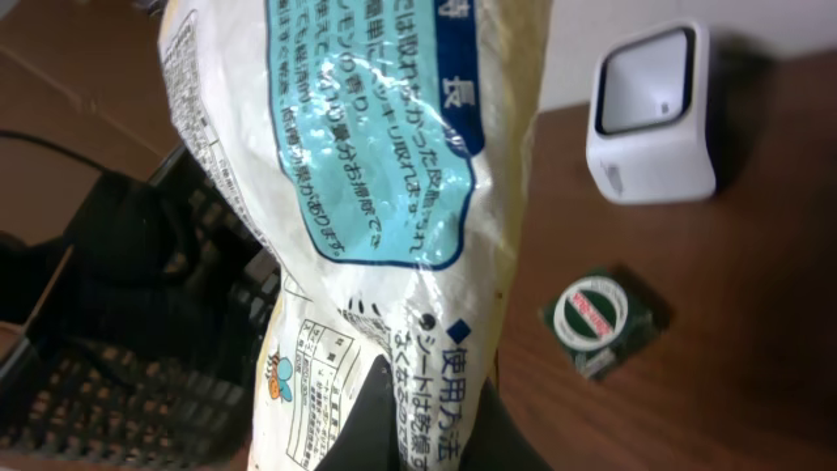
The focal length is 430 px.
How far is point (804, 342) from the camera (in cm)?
23.7
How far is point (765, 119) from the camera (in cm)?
32.7
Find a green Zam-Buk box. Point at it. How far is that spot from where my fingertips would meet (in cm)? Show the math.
Where the fingertips would meet: at (413, 389), depth ≈ 9.5 cm
Green Zam-Buk box: at (599, 321), depth ≈ 30.1 cm
Forward = object depth - fingertip depth = 30.1 - 9.5 = 20.6 cm
Right of the fingertips ≈ 13.2 cm
Down from the fingertips ≈ 2.7 cm
Total distance = √(forward² + right² + down²) = √(20.6² + 13.2² + 2.7²) = 24.6 cm
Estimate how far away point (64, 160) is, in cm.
74.8
